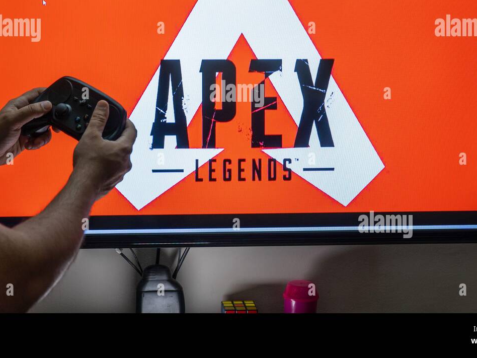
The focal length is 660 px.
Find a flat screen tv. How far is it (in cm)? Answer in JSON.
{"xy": [256, 61], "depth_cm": 107.3}
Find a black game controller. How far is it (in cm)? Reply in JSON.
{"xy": [75, 110], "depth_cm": 92.0}
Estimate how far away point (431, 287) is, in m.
1.146
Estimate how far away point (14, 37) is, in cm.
105.5
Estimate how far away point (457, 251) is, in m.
1.147
